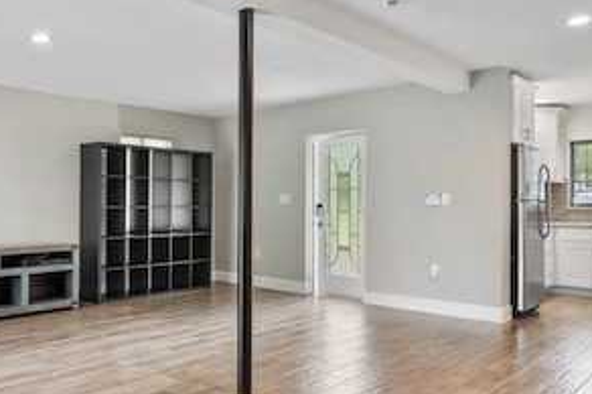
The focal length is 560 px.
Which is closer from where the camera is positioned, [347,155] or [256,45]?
[256,45]

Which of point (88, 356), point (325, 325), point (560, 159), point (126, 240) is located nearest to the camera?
point (88, 356)

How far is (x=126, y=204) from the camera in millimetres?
6626

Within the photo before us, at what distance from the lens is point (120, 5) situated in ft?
11.7

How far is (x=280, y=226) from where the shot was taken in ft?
25.4

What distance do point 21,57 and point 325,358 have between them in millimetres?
3631

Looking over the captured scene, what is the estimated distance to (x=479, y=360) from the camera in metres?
4.38

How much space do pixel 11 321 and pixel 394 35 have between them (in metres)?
4.29

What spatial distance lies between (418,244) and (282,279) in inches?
79.7

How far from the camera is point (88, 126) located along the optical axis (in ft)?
21.7

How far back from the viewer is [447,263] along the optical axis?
623cm

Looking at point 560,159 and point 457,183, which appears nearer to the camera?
point 457,183

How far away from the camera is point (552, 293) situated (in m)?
7.93

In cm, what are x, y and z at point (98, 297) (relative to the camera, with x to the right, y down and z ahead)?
(-233, 118, 620)

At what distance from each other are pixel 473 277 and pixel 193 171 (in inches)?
150

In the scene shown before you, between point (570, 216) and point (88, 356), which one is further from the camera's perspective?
point (570, 216)

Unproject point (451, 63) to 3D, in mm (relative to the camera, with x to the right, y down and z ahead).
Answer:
(1361, -1222, 5660)

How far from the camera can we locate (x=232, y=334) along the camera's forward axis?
490cm

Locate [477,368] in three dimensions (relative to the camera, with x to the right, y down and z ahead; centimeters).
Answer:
(120, 119, 416)

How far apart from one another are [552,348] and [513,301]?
125 cm

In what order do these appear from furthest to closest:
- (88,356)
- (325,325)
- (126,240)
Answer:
(126,240) > (325,325) > (88,356)

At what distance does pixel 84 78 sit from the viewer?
553cm

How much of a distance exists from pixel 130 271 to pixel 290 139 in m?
2.73
